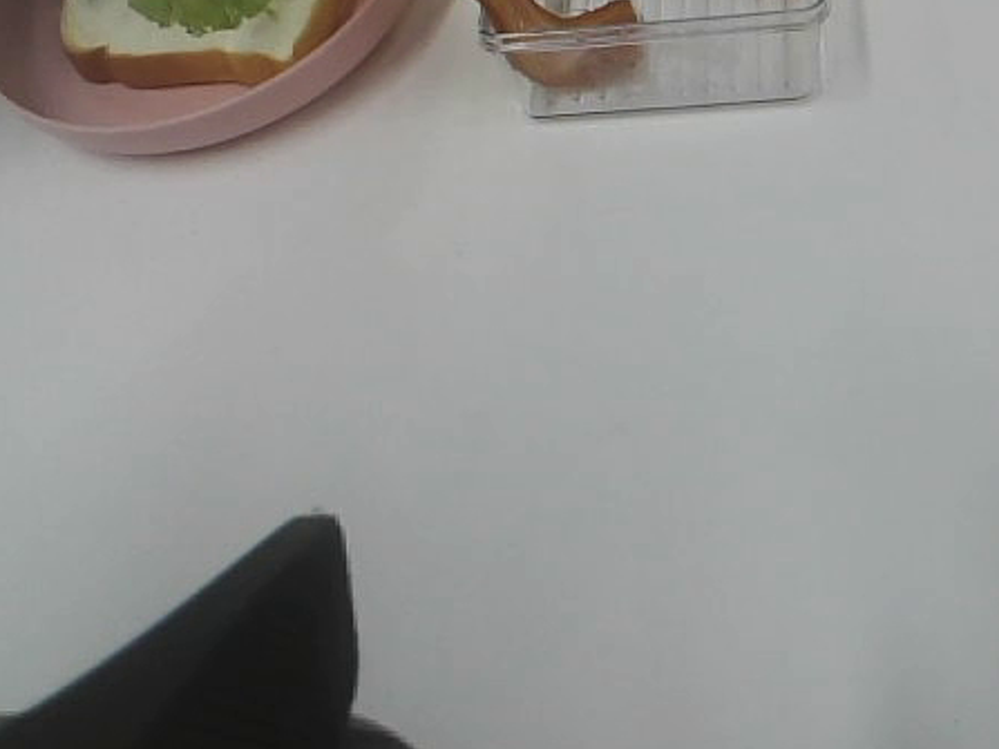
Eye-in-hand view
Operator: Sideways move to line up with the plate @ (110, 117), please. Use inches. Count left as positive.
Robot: 9.1
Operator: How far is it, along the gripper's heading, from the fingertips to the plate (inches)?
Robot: 15.1
